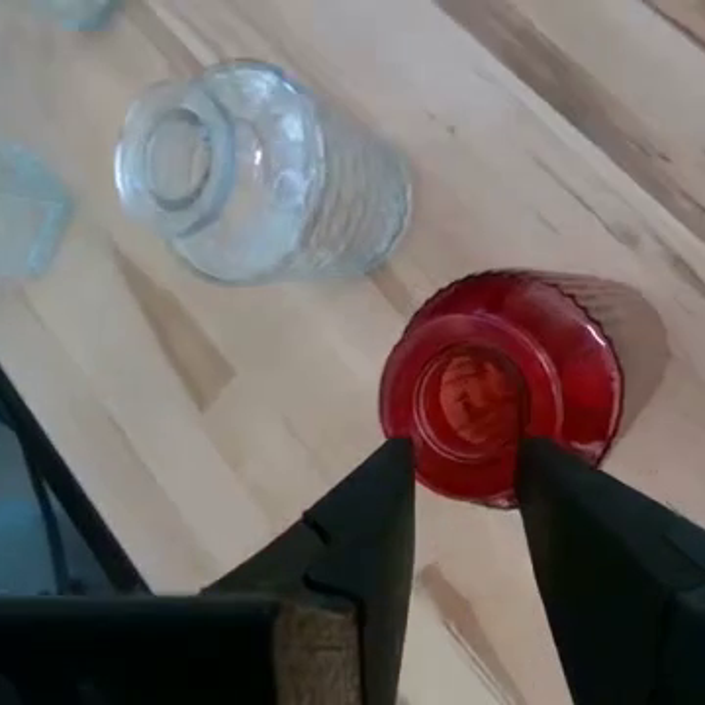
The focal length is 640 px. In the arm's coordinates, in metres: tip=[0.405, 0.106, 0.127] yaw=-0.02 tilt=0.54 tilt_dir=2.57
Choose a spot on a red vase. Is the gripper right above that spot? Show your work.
Red vase: pixel (506, 373)
Going straight down, the gripper lands at: (491, 454)
Gap right in the picture ≈ 0.001 m
Gap up in the picture ≈ 0.014 m
Picture right, in the arm's axes = (cos(yaw), sin(yaw)) = (cos(-0.02), sin(-0.02)) = (1.000, -0.020)
Picture up, in the arm's axes = (-sin(yaw), cos(yaw)) = (0.020, 1.000)
Move = gap right · picture right + gap up · picture up = 0.001 · (1.000, -0.020) + 0.014 · (0.020, 1.000) = (0.001, 0.014) m
Target = tip + move = (0.405, 0.106) + (0.001, 0.014) = (0.406, 0.120) m
Length of the move = √(0.001² + 0.014²) = 0.014 m
Lined up (within 0.02 m)? 0.014 < 0.02, so yes
